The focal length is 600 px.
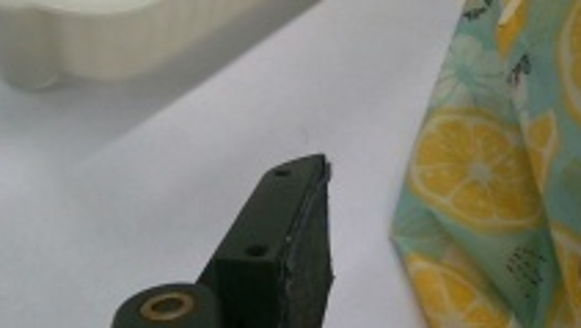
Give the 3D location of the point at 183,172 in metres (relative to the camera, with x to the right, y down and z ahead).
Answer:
(-0.031, 0.003, 0.184)

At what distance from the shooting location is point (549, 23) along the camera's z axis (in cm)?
13.2

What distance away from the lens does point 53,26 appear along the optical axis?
16.1 cm

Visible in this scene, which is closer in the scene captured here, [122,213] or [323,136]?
[122,213]

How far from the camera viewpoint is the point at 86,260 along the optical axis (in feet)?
0.549

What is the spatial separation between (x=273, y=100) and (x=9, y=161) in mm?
77

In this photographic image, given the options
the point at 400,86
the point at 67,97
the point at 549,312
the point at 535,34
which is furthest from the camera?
the point at 400,86

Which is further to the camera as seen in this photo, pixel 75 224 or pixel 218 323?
pixel 75 224

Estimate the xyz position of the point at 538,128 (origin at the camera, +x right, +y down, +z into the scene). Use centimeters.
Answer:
(6.0, -0.9, 13.8)

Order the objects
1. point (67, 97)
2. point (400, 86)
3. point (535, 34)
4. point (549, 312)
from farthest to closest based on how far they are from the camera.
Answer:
point (400, 86)
point (67, 97)
point (549, 312)
point (535, 34)

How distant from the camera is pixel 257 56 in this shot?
0.208m

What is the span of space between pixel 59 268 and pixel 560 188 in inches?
5.05

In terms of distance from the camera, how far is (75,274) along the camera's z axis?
0.165m

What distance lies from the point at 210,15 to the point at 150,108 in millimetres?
34

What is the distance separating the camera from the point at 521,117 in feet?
0.476

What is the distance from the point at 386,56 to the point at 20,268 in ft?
0.446

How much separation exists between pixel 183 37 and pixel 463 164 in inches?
3.71

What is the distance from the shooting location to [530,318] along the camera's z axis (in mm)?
168

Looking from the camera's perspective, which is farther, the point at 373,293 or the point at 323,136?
the point at 323,136

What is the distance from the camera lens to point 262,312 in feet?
0.253

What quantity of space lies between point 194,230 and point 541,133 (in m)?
0.099

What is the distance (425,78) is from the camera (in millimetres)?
220

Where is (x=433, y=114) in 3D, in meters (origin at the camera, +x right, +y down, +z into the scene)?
(0.048, -0.017, 0.198)
